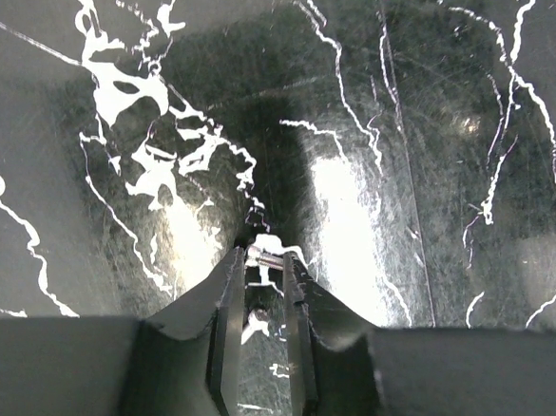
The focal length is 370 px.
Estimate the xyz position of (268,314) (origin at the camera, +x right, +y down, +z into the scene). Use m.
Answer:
(-0.004, 0.046, 0.158)

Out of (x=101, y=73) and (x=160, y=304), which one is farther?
(x=160, y=304)

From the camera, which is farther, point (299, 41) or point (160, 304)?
point (160, 304)

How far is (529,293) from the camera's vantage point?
0.158 meters

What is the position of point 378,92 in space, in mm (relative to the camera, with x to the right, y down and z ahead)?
(37, -43, 139)

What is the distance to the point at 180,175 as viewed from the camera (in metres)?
0.144

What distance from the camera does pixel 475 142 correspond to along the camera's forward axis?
0.470 feet

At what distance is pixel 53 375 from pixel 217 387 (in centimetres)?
4.4

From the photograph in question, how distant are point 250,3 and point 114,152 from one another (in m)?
0.075

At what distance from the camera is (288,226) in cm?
15.0

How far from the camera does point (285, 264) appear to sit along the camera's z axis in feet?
0.481

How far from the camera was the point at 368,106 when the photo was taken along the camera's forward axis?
0.140m

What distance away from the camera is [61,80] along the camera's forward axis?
5.35 inches

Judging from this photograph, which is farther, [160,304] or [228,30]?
[160,304]

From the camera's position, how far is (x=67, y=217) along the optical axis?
0.147 metres

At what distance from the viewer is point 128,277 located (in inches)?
6.04

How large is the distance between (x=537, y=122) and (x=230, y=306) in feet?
0.440

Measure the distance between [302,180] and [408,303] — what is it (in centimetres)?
7.0

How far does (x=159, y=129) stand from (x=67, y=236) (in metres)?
0.059

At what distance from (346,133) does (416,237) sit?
0.052m

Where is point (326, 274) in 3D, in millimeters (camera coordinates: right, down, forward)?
(20, 28, 154)
